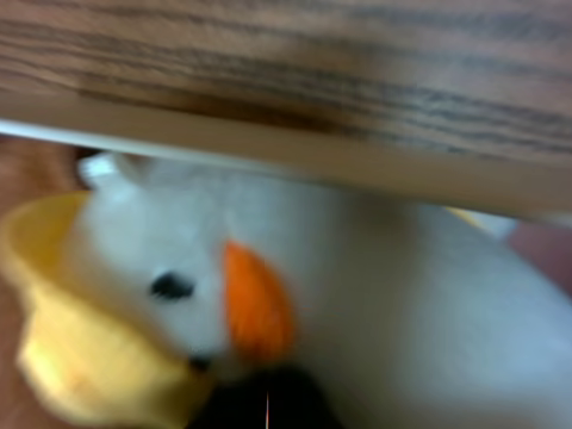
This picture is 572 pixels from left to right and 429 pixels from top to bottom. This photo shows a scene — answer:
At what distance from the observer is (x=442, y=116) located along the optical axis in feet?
0.411

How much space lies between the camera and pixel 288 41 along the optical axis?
0.416ft

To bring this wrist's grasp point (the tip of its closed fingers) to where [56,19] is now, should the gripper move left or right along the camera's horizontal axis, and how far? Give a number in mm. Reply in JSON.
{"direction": "left", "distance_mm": 79}

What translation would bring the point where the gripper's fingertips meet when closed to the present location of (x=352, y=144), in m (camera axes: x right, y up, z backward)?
(0.028, 0.057, -0.033)

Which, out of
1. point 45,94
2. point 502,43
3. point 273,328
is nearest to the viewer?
point 273,328

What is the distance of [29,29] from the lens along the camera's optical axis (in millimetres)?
139

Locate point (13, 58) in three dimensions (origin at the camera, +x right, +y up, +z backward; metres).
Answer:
(-0.107, 0.061, -0.143)

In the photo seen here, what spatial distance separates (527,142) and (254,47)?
0.092 meters

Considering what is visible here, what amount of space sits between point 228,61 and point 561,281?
0.432 feet

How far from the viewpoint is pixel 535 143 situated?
0.123 m

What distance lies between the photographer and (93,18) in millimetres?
135

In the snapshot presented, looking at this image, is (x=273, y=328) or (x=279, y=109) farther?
(x=279, y=109)

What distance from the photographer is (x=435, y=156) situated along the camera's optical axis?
5.00 inches

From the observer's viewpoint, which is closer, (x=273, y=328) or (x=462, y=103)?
(x=273, y=328)

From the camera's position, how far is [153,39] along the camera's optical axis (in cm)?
13.3

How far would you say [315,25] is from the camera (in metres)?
0.124

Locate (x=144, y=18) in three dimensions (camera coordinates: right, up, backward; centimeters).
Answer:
(-5.0, 6.9, -13.2)

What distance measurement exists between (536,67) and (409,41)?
1.48 inches

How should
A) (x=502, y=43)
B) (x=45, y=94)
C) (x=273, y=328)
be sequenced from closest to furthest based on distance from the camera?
(x=273, y=328), (x=502, y=43), (x=45, y=94)

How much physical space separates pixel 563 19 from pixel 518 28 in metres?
0.011

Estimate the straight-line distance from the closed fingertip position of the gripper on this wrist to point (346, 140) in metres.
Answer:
0.074

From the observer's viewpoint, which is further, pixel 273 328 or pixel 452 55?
pixel 452 55

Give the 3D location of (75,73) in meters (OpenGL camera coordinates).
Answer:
(-0.080, 0.054, -0.141)

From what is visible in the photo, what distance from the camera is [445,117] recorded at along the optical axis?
0.125m

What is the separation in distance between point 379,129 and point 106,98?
0.329 ft
